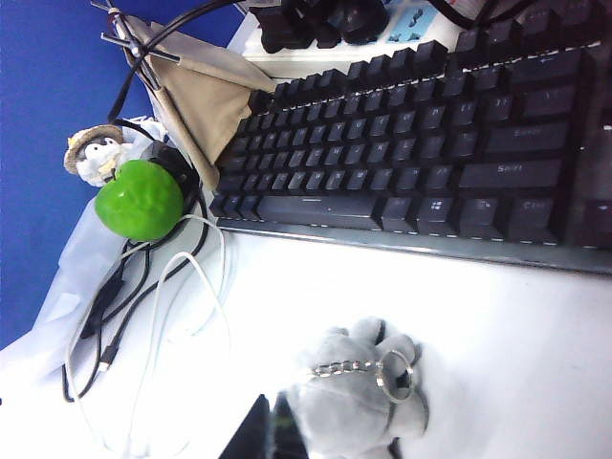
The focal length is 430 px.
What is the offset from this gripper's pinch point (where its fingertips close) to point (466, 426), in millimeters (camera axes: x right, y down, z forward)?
(82, 57, 112)

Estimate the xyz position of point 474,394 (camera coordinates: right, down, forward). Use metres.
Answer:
(0.079, 0.081, 0.211)

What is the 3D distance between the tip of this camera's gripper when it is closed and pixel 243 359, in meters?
0.235

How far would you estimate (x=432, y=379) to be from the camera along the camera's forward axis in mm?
228

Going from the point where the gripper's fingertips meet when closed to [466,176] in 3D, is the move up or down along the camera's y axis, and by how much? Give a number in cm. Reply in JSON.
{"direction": "up", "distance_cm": 6.3}

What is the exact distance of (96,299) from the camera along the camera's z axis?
453mm

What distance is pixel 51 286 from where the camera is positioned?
0.495 meters

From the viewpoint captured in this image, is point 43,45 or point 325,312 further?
point 43,45

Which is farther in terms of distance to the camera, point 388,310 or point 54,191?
point 54,191

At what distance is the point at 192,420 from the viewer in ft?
1.064

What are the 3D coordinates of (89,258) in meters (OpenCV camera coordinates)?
(-0.245, 0.034, 0.482)

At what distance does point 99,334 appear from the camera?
441mm

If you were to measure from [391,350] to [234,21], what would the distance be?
55.2 centimetres

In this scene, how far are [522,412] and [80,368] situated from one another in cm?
43.3

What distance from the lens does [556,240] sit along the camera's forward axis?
0.188m

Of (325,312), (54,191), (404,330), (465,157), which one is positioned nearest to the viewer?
(465,157)

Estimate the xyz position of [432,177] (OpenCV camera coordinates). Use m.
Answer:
(0.065, -0.027, 0.234)

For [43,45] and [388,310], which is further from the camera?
[43,45]

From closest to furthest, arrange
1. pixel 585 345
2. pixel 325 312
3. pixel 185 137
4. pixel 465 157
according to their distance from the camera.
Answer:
1. pixel 585 345
2. pixel 465 157
3. pixel 325 312
4. pixel 185 137

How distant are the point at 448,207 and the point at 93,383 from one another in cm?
39.1

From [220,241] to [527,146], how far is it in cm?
28.0

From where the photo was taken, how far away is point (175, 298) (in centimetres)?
41.0

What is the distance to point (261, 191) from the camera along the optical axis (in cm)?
34.4

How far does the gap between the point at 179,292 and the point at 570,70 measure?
0.349m

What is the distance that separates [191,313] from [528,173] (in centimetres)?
29.4

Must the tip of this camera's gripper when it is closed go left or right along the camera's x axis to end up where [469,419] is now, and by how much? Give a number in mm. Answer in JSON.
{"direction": "right", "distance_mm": 84}

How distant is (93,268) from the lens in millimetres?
473
